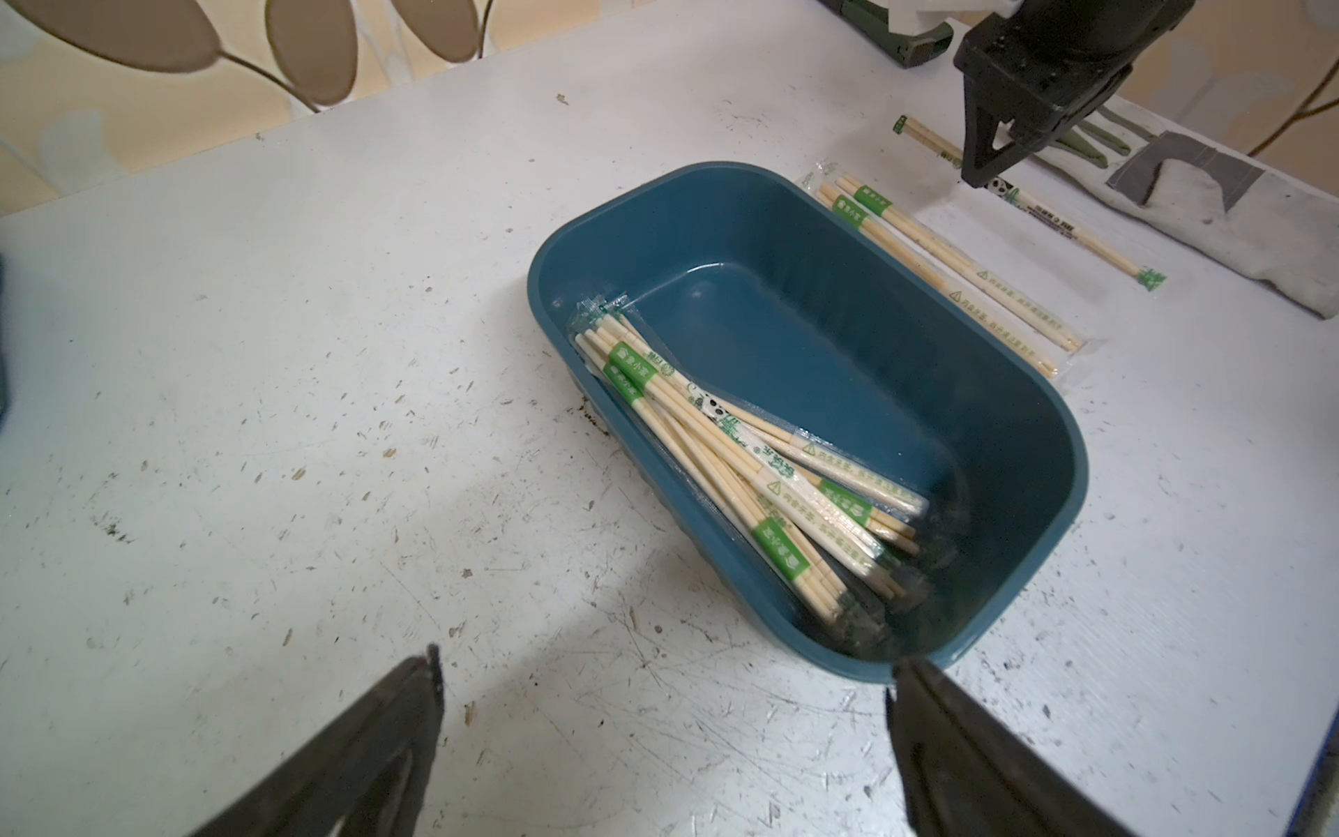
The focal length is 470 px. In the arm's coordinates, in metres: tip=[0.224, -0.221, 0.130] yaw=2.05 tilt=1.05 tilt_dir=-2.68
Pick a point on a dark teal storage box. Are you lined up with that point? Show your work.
Dark teal storage box: at (834, 340)
Going straight down, the gripper lands at: (659, 712)
Gap right in the image ≈ 0.109 m
Gap up in the image ≈ 0.188 m
Image right, in the arm's axes = (cos(yaw), sin(yaw)) = (cos(2.05), sin(2.05)) = (-0.461, 0.887)
Image up, in the arm's axes = (-sin(yaw), cos(yaw)) = (-0.887, -0.461)
Move = gap right × image right + gap up × image up = 0.109 × (-0.461, 0.887) + 0.188 × (-0.887, -0.461) = (-0.217, 0.010) m
Goal = tip + move = (0.224, -0.221) + (-0.217, 0.010) = (0.007, -0.211) m
Length of the move = √((-0.217)² + 0.010²) = 0.217 m
Lined up (within 0.02 m)? 0.217 ≥ 0.02, so no
